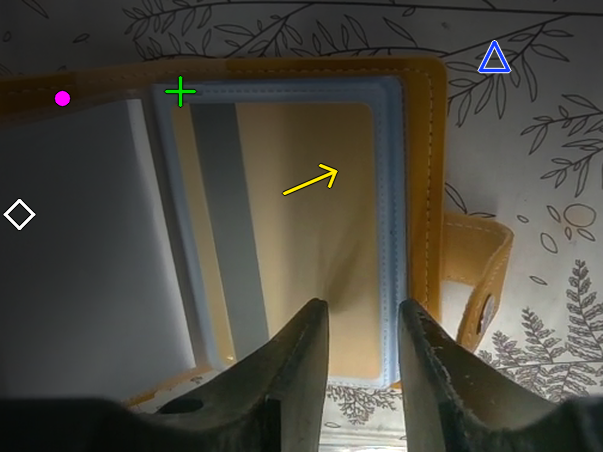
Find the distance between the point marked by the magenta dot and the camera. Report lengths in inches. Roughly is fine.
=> 5 in
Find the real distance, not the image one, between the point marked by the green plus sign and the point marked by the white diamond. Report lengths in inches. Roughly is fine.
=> 2 in
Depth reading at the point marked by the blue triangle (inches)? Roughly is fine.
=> 5 in
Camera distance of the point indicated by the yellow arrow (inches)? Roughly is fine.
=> 5 in
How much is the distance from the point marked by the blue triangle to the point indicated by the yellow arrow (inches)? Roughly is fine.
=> 2 in
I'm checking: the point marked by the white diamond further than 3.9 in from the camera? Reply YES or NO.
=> YES
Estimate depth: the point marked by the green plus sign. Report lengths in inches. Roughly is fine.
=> 6 in
